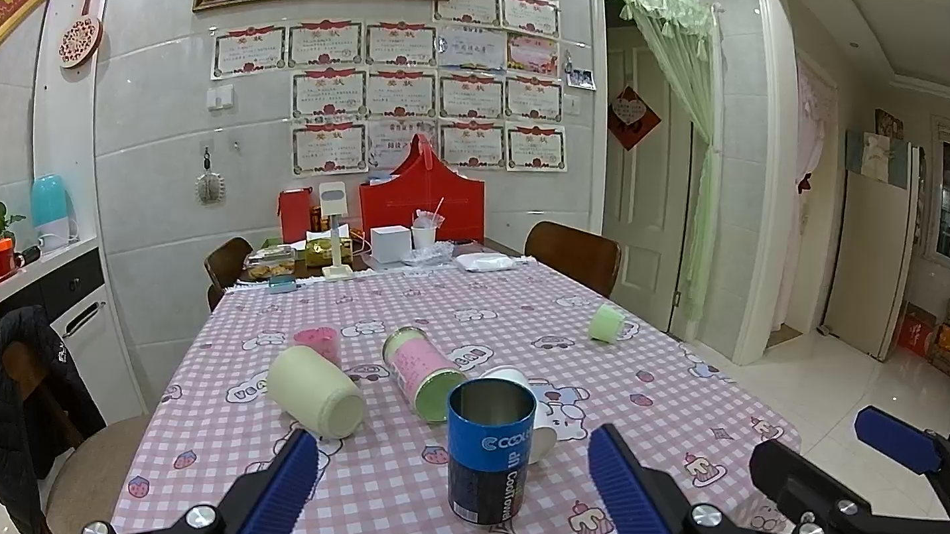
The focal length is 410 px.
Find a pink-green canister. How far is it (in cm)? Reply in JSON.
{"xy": [425, 369], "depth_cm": 43.9}
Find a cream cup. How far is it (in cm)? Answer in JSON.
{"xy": [316, 390], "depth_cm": 39.9}
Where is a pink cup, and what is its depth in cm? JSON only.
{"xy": [318, 343], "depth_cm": 49.7}
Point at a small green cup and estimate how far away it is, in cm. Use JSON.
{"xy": [605, 322], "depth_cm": 61.9}
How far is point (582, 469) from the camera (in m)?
0.377
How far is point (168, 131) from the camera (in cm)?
109.5
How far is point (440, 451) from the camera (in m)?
0.409
